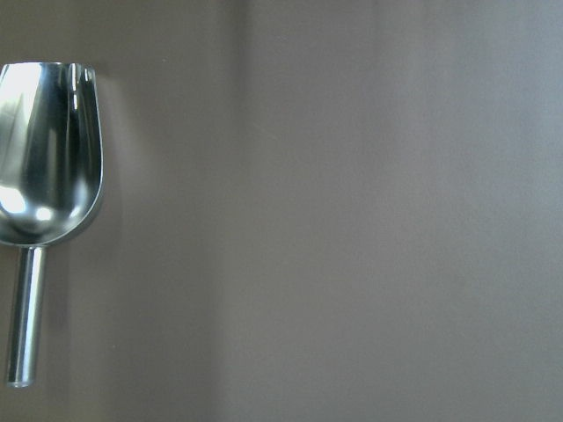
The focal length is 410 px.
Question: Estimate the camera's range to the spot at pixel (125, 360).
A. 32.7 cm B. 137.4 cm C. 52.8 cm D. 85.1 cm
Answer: A. 32.7 cm

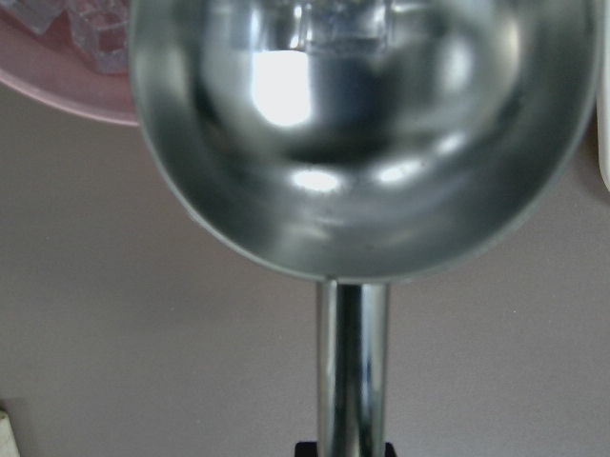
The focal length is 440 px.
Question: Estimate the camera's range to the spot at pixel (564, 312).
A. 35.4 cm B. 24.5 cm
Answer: B. 24.5 cm

